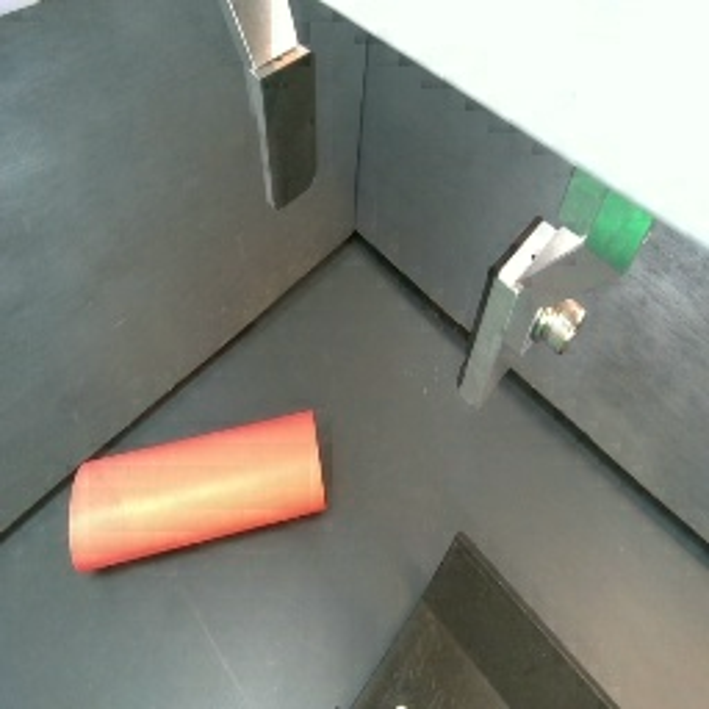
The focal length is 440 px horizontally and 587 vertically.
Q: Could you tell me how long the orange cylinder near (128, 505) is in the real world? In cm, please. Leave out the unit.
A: 14.8
